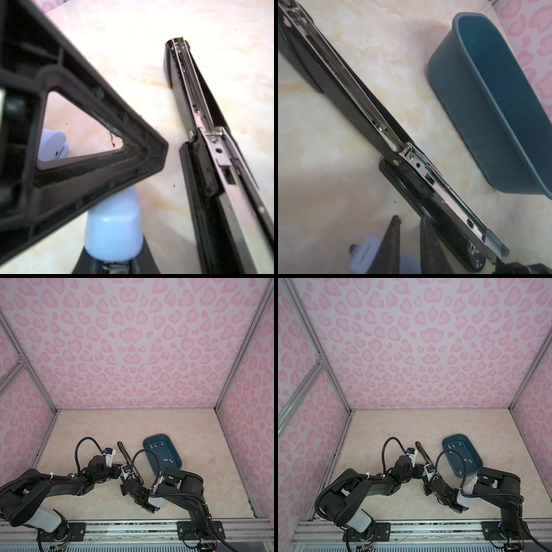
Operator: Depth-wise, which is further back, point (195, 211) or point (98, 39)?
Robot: I think point (98, 39).
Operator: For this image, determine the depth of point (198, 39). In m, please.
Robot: That's 0.253 m.
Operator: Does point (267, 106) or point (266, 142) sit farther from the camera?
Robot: Point (267, 106) is further.
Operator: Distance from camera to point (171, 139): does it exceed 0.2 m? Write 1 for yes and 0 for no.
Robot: 0
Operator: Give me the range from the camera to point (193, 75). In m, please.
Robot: It's about 0.153 m away.
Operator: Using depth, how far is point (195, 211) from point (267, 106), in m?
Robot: The distance is about 0.125 m.
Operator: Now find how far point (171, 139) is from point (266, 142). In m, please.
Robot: The distance is about 0.073 m.
